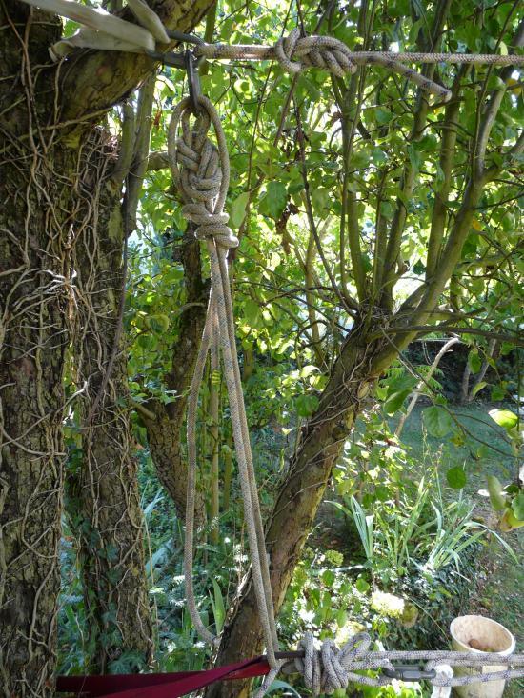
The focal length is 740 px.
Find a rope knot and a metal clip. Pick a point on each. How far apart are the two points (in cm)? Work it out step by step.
Rope knot: at (201, 173), depth ~ 131.3 cm
Metal clip: at (192, 80), depth ~ 125.2 cm
Difference in the image plane ~ 14.4 cm
Depth difference = 131.3 - 125.2 = 6.1 cm
Total distance = sqrt(difference in the image plane**2 + depth difference**2) = sqrt(14.4**2 + 6.1**2) = 15.6 cm
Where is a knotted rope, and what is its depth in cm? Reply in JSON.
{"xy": [220, 335], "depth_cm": 136.4}
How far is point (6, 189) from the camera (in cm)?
160.3
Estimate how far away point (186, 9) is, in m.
1.488
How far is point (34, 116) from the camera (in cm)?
159.5
